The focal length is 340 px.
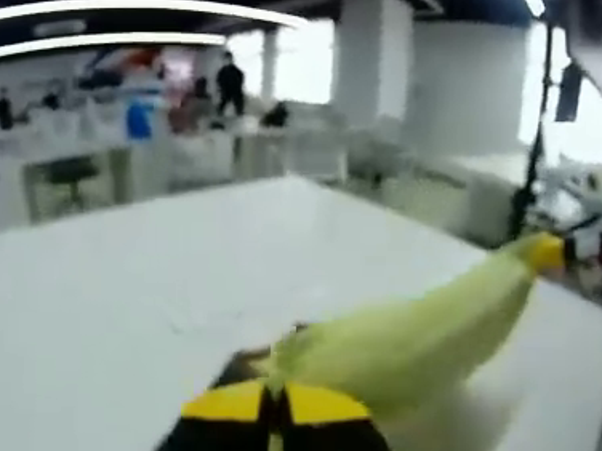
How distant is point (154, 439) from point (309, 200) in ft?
2.780

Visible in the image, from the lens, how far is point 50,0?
2856 millimetres

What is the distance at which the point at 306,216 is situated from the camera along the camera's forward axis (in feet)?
3.056

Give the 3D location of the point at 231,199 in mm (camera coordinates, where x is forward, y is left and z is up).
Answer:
(1026, 212, 82)

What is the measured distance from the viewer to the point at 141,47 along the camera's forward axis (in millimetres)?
5090

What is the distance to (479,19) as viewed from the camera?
11.965 ft

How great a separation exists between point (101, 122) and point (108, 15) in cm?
417.1

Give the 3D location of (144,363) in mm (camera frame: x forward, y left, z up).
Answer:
(390, 204, -183)

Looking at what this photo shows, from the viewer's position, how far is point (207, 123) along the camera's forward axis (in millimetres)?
2510

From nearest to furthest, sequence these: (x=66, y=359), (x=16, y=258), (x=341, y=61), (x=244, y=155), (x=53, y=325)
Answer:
(x=66, y=359) < (x=53, y=325) < (x=16, y=258) < (x=244, y=155) < (x=341, y=61)

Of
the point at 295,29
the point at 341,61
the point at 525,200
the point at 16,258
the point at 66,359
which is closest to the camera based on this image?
the point at 66,359

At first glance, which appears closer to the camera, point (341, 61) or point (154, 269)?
point (154, 269)

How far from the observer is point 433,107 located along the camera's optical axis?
4.528 metres

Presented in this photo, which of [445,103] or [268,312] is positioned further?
[445,103]

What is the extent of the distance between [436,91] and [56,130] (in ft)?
15.267

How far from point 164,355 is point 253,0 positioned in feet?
18.597

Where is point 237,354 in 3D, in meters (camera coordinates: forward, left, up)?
(0.416, 0.081, -0.168)

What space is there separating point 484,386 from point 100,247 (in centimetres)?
78.4

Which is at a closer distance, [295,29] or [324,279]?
[324,279]

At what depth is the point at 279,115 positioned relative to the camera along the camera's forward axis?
2.995 m

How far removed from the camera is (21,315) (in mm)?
412

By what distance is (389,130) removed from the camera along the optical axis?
399.8cm

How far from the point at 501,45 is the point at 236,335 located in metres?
4.949
